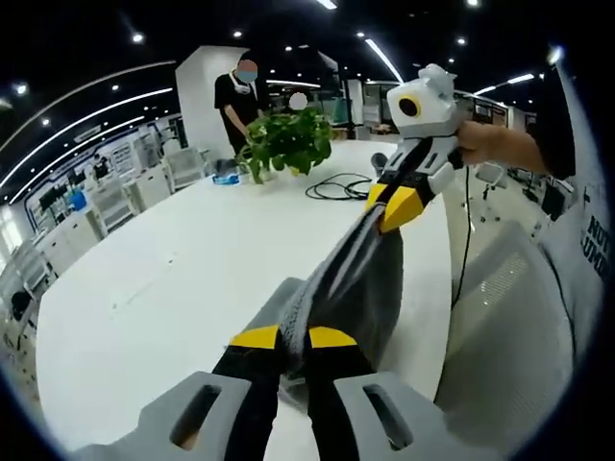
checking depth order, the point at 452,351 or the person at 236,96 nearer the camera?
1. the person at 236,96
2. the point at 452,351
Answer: 2
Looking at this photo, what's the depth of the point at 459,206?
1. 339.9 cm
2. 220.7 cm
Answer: 2
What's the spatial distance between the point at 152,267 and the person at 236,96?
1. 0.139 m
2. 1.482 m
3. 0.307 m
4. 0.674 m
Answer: 2
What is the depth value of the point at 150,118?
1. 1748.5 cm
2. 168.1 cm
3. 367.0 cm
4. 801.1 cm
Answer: 3
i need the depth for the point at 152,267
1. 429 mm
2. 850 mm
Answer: 1
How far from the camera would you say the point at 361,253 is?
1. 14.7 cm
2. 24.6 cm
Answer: 1
